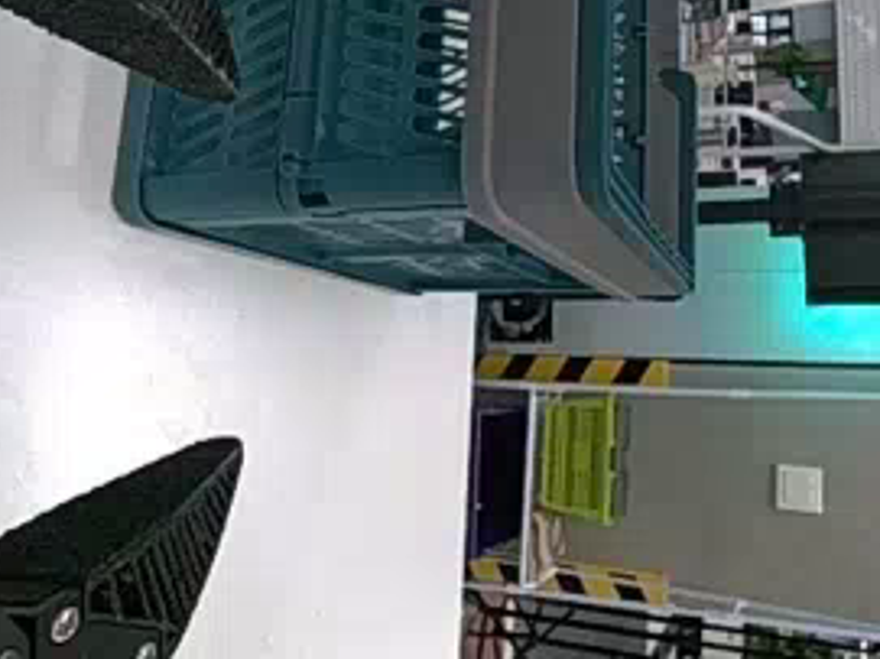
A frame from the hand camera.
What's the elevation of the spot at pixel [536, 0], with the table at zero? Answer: About 21.7 centimetres.
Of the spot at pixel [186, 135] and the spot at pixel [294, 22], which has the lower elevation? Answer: The spot at pixel [186, 135].
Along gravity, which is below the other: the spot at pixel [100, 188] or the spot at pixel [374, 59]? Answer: The spot at pixel [100, 188].
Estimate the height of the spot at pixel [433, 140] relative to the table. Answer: About 16.9 centimetres.
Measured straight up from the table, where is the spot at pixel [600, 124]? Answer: About 24.4 centimetres.
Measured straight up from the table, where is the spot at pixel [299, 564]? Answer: About 0.0 centimetres.
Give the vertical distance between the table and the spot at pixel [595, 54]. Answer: About 24.1 centimetres.
